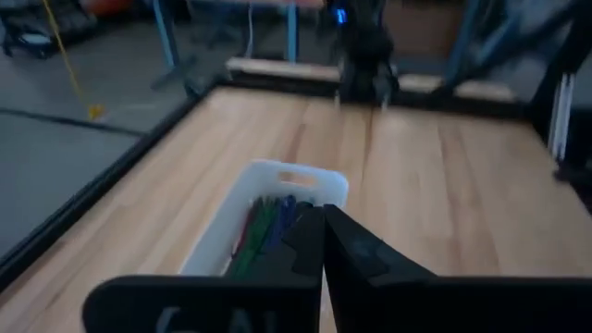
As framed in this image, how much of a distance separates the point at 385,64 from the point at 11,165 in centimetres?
245.0

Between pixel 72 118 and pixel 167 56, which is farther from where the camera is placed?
pixel 167 56

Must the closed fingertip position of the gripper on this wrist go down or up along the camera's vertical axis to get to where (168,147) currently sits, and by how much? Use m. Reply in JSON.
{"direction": "up", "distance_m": 0.062}

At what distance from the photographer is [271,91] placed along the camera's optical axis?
2.567ft

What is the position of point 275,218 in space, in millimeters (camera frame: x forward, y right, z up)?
(427, -33, -71)

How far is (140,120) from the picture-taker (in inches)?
91.26

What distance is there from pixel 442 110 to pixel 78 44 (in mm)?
4453

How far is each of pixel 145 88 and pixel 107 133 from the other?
0.70 m

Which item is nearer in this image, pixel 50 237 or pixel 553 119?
pixel 50 237

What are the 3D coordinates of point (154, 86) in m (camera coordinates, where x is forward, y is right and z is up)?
(2.727, -1.320, 0.758)

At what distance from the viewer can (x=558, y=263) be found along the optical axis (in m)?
0.39

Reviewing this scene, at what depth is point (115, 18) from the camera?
390.5cm

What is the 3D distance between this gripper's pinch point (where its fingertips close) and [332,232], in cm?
2.6

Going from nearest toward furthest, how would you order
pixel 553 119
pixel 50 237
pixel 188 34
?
pixel 50 237 → pixel 553 119 → pixel 188 34

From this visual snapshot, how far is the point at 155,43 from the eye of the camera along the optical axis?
3615 mm

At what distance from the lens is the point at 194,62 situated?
3.06 m

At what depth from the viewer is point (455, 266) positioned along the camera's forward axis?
0.39 metres

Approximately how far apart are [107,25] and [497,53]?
465.5cm

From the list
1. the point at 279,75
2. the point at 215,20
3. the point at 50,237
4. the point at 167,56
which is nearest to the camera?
the point at 50,237

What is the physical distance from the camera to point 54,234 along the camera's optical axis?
41.7cm

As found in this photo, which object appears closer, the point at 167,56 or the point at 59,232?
the point at 59,232

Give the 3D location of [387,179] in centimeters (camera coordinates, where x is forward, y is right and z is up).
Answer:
(51.9, 15.4, -1.9)

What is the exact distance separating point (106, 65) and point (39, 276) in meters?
3.46

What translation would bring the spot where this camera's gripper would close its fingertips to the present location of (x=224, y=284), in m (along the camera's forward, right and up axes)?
(-0.075, -0.019, 0.006)

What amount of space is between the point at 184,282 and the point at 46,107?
3303mm

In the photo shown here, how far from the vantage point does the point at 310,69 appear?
0.84m

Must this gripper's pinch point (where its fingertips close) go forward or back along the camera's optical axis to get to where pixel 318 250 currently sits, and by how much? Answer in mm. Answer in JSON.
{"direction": "back", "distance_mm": 39}
